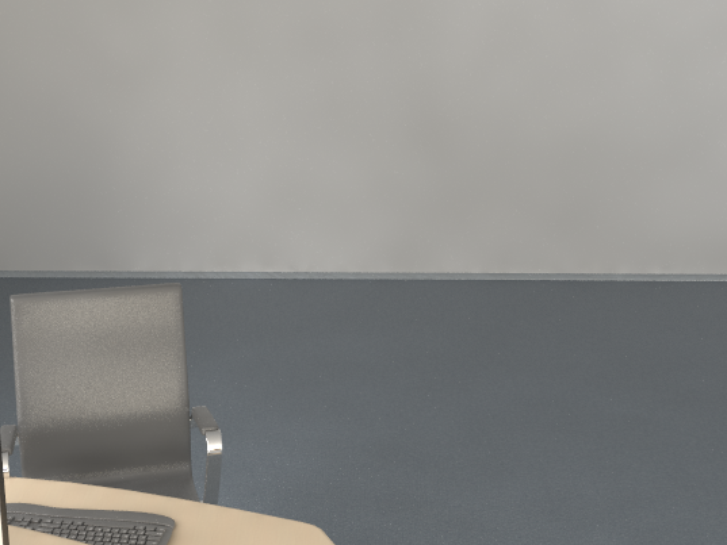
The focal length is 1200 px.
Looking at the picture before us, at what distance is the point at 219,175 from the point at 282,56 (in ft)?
2.44

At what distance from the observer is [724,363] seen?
18.6 ft

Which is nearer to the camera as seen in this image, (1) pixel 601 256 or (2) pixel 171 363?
(2) pixel 171 363

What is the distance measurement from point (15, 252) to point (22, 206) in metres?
0.27

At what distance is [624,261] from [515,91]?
117 cm

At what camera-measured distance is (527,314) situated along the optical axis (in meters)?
6.24

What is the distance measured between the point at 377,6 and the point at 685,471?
2.94 meters

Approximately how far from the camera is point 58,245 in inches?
264

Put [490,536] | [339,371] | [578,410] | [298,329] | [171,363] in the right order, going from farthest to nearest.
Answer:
1. [298,329]
2. [339,371]
3. [578,410]
4. [490,536]
5. [171,363]

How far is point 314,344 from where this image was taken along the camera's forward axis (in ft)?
19.2

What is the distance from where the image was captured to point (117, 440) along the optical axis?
349 cm

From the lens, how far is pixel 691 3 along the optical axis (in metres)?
6.28

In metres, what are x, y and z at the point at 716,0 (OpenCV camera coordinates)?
(1.86, -1.44, 6.27)

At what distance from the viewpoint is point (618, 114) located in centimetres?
647

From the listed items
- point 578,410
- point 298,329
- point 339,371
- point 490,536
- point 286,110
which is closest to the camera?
point 490,536

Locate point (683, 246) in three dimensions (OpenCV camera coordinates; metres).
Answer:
(1.79, -0.15, 6.72)

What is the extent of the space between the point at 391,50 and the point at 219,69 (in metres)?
0.93

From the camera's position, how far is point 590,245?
671cm

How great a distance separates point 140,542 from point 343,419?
2.36m

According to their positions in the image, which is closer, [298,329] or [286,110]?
[298,329]

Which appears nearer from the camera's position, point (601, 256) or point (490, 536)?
point (490, 536)

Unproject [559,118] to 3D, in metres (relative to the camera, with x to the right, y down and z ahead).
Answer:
(1.06, -0.84, 6.47)

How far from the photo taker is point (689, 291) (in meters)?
6.59
